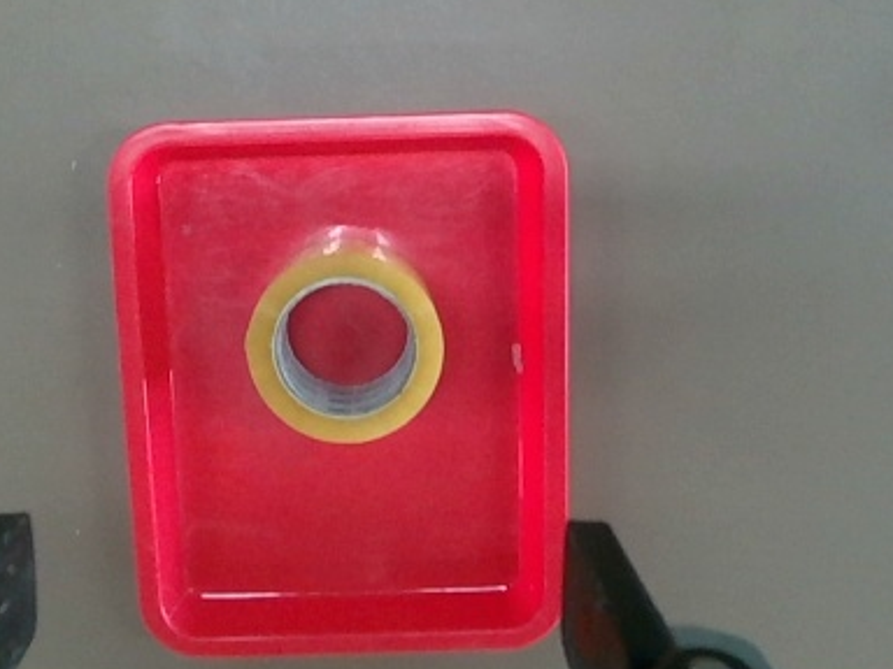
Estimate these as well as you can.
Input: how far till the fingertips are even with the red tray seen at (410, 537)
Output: 39.9 centimeters
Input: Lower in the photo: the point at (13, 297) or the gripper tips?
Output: The gripper tips
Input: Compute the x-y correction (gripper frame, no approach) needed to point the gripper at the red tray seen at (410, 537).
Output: Right by 4.3 centimeters, down by 19.7 centimeters
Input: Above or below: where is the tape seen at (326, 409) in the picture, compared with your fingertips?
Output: Above
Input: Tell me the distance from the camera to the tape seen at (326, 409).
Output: 52.6 centimeters
